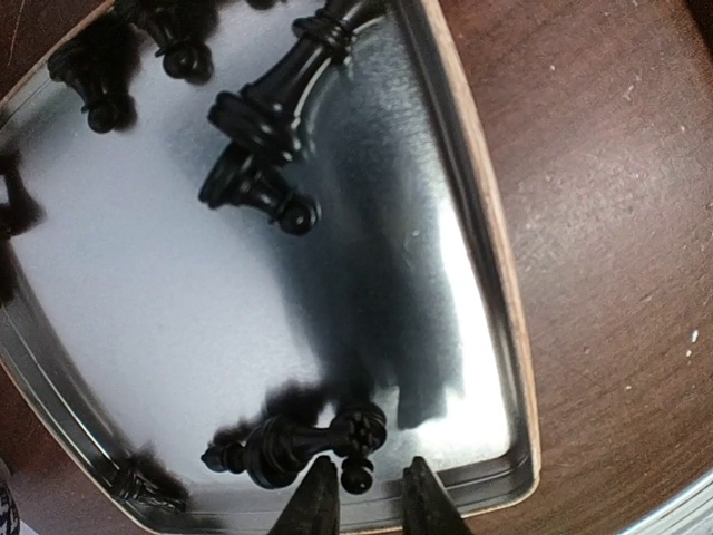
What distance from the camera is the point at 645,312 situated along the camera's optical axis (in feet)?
0.31

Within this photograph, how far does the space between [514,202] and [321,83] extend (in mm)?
52

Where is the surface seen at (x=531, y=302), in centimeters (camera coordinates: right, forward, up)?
(4.4, 9.3, -0.6)

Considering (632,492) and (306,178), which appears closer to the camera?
(306,178)

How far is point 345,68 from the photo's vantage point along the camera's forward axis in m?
0.07

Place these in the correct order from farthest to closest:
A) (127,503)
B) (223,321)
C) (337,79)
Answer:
(127,503) > (223,321) > (337,79)

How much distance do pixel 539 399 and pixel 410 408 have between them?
0.04 meters

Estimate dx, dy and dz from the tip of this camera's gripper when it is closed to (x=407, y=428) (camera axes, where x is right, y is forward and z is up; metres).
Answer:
(0.011, 0.015, 0.007)

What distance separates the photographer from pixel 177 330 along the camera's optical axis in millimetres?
98

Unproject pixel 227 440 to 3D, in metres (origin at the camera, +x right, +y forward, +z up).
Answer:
(-0.047, 0.114, -0.055)

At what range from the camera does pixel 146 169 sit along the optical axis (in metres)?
0.08

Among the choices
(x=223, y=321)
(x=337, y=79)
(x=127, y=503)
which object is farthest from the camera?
(x=127, y=503)

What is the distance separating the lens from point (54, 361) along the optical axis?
0.348ft

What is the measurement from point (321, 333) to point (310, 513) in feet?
0.15

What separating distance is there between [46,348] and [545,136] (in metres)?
0.17

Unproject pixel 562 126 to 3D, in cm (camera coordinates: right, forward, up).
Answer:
(4.6, 7.6, 3.6)

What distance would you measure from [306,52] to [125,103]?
0.166ft

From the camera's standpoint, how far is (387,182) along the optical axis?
81mm

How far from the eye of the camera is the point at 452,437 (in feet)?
0.36

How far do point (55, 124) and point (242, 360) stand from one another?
0.292 feet

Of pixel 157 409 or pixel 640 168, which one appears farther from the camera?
pixel 157 409

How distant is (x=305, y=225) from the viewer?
7.8 centimetres

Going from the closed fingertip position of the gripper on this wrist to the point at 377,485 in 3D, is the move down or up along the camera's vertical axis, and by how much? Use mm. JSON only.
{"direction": "down", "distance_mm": 20}

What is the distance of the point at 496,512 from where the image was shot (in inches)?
5.14

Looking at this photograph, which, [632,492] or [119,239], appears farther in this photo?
[632,492]

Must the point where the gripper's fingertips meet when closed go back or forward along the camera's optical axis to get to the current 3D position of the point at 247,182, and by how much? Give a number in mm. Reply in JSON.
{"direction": "back", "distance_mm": 23}

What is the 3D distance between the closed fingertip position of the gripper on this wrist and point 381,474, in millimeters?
28
